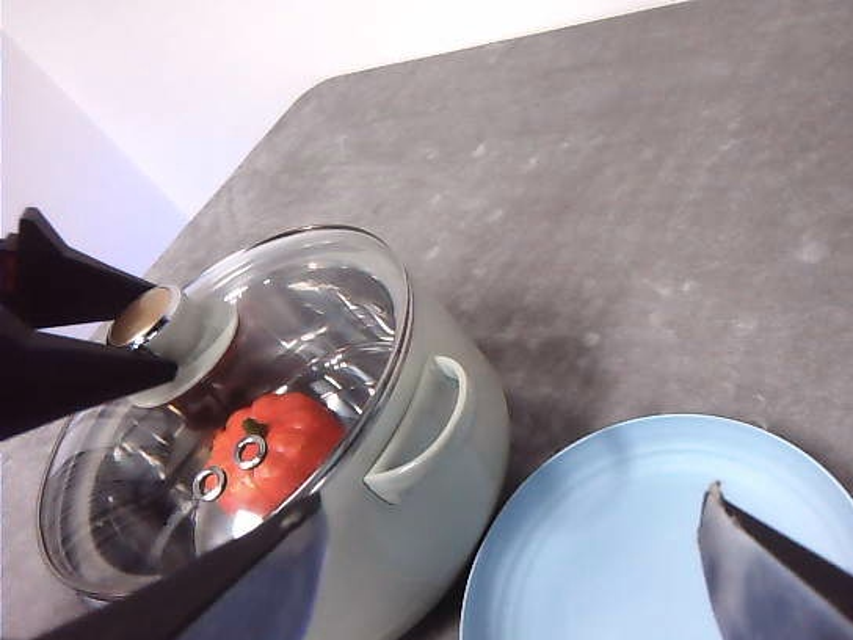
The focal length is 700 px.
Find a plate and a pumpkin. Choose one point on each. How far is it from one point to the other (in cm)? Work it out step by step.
Plate: at (659, 582), depth ≈ 35.5 cm
Pumpkin: at (275, 441), depth ≈ 38.3 cm
Offset in the image plane ≈ 21.3 cm
Depth offset = 38.3 − 35.5 = 2.8 cm
Distance = √(offset in the image plane² + depth offset²) = √(21.3² + 2.8²) = 21.5 cm
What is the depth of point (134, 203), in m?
1.356
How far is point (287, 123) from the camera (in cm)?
97.4
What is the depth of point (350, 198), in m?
0.755
